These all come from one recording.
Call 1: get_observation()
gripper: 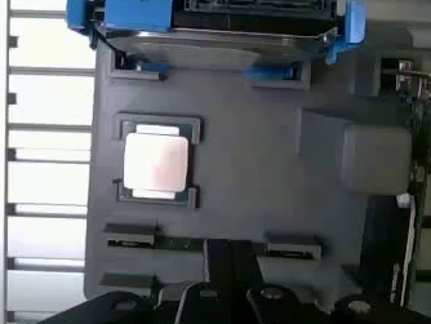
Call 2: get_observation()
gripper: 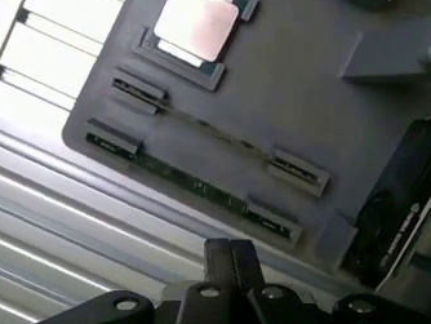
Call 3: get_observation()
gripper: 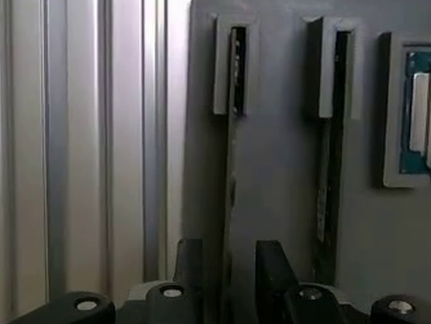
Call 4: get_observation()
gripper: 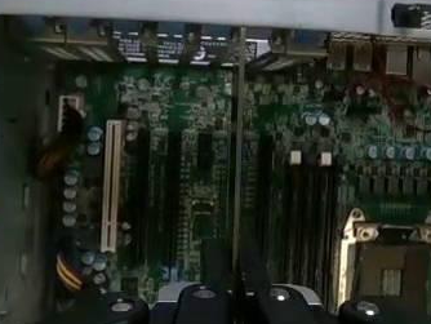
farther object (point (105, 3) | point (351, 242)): Point (351, 242)
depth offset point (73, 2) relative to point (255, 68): -15.1 centimetres
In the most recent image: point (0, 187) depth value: 24.0 centimetres
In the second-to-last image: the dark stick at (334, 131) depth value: 18.1 centimetres
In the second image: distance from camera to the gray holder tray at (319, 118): 32.2 centimetres
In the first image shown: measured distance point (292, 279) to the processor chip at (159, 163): 12.4 centimetres
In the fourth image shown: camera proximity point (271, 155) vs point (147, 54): Point (147, 54)
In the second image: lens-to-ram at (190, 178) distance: 32.6 centimetres
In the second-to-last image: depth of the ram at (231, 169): 18.5 centimetres
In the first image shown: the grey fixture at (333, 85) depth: 34.8 centimetres
